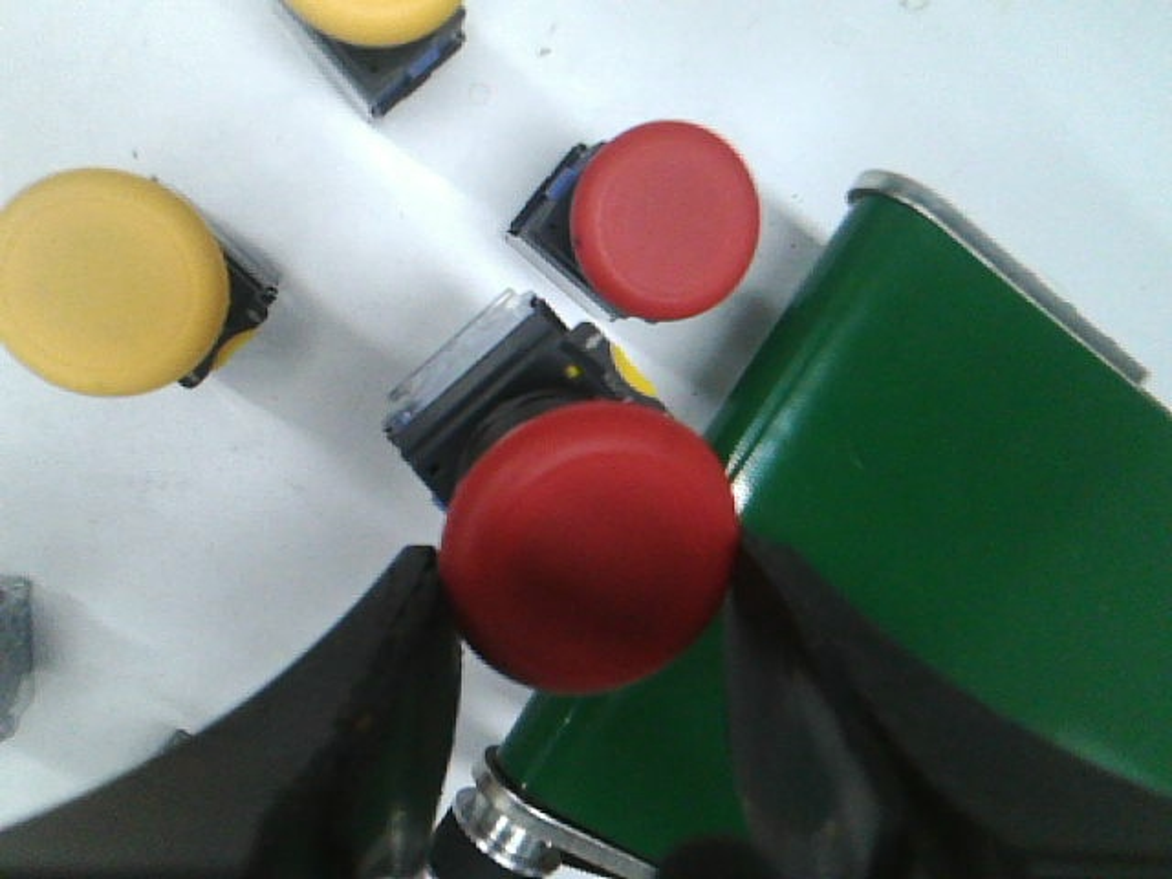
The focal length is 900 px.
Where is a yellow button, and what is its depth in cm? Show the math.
Location: (112, 264)
Opposite edges: (114, 171), (114, 394)
Apparent size = 394 − 171 = 223 px
Real size ≈ 3.8 cm
Distance = focal length × real size ÷ apparent size = 900 × 3.8 ÷ 223 = 15.3 cm
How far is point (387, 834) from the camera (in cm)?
7.7
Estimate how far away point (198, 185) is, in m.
0.224
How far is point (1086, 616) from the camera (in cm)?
22.2
